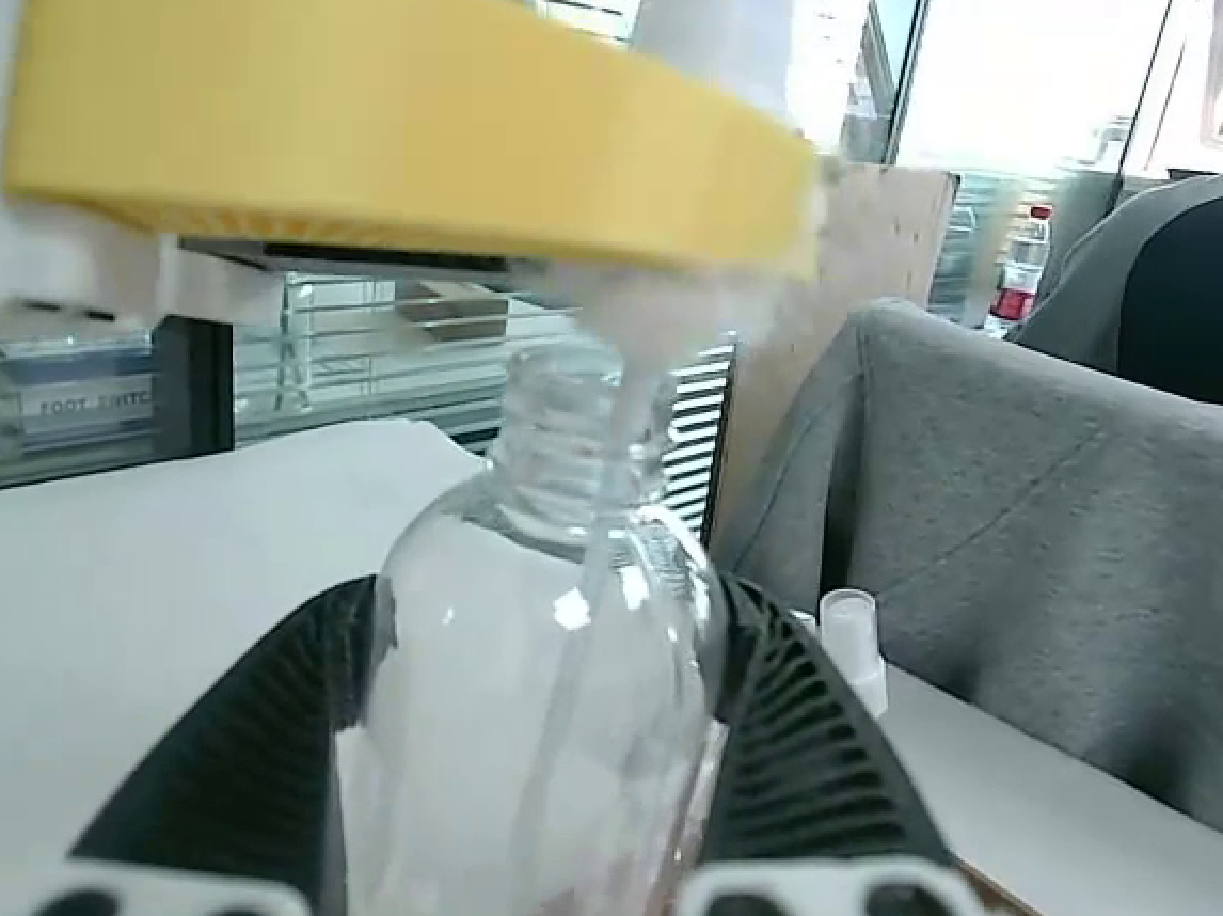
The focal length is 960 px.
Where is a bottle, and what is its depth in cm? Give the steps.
Pixel: (489, 870)
Edges: (377, 638), (709, 716)
Apparent size = sqrt((709 - 377)^2 + (716 - 638)^2) = 341 px
True size: about 4.3 cm
Distance = focal length * true size / apparent size = 960 * 4.3 / 341 = 12.1 cm
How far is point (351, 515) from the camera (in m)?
0.722
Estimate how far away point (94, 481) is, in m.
0.727
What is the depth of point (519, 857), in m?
0.122
